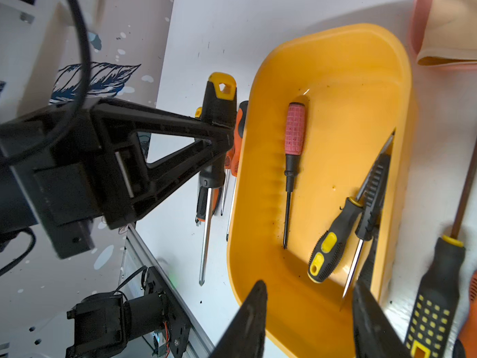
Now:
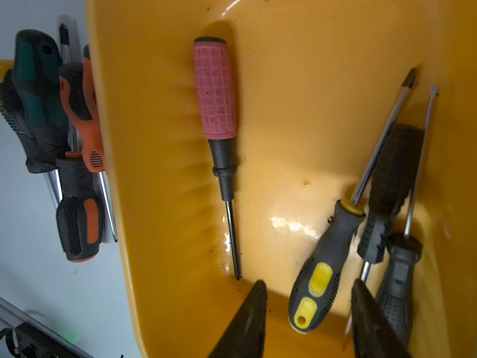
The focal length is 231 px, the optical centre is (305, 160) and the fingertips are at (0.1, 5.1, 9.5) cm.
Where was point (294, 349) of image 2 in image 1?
[304, 301]
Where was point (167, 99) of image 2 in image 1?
[271, 129]
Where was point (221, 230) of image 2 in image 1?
[281, 213]
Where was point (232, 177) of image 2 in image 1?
[293, 177]
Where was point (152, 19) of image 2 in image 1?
[273, 93]
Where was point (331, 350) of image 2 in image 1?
[331, 309]
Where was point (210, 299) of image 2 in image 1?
[265, 256]
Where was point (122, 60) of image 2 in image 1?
[258, 109]
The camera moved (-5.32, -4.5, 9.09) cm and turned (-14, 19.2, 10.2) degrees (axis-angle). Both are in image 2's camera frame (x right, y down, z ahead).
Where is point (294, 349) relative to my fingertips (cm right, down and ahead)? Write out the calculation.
Same point in image 1: (304, 301)
Lens distortion: small
Corrected for the turn = (304, 301) rotated by (14, -19.2, -10.2) degrees = (247, 241)
Disparity in y = 241 - 349 = -108 px
Pixels from centre = 241 - 160 = 81 px
Depth = (focal length * move down - pixels from centre * move ahead) / disparity = (231 * (-4.5) - 81 * 9.09) / (-108) = (-1039.5 - 736.29) / (-108) = -1775.79 / (-108) = 16.4 cm
Right of the camera ~ -0.8 cm
Down from the camera ~ 12.5 cm
Offset = (right, down, depth) - fingertips = (-0.8, 12.5, 16.4) - (0.1, 5.1, 9.5) = (-0.9, 7.4, 6.9) cm
Is that point where the fingertips would close? no
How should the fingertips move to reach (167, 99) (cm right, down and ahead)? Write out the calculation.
Same point in image 1: (271, 129)
Lens distortion: small
Corrected for the turn = (271, 129) rotated by (14, -19.2, -10.2) degrees = (167, 76)
Disparity in y = 76 - 99 = -23 px
Pixels from centre = 76 - 160 = -84 px
Depth = (focal length * move down - pixels from centre * move ahead) / disparity = (231 * (-4.5) - (-84) * 9.09) / (-23) = (-1039.5 - (-763.56)) / (-23) = -275.94 / (-23) = 12.0 cm
Right of the camera ~ -7.2 cm
Down from the camera ~ -3.0 cm
Offset = (right, down, depth) - fingertips = (-7.2, -3.0, 12.0) - (0.1, 5.1, 9.5) = (-7.3, -8.1, 2.5) cm
Is that point where the fingertips would close? no
